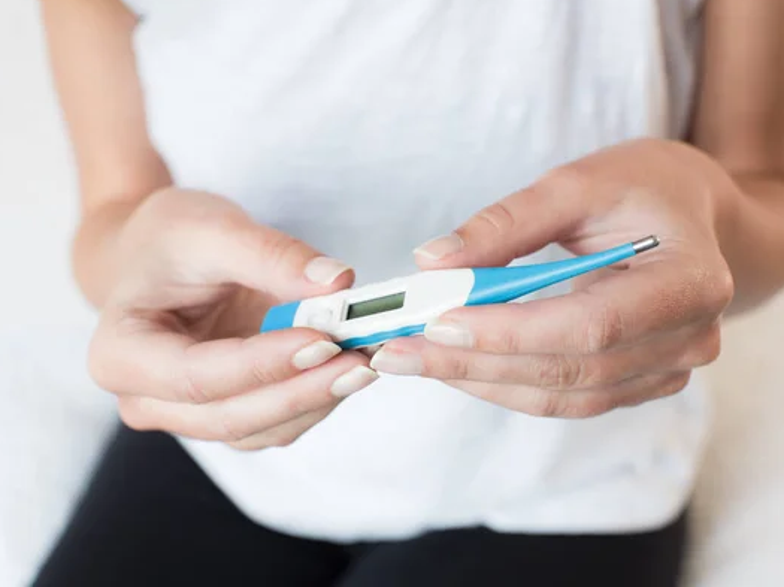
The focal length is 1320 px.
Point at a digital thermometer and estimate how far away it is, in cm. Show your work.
Pixel: (429, 296)
Opposite edges: (262, 329), (656, 245)
Size in the image = sqrt((656 - 262)^2 + (329 - 245)^2) = 403 px
Actual size: about 12.6 cm
Depth = focal length * actual size / size in the image = 1320 * 12.6 / 403 = 41.3 cm
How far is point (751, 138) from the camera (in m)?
0.568
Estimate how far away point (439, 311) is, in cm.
40.7
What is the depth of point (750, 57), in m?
0.547
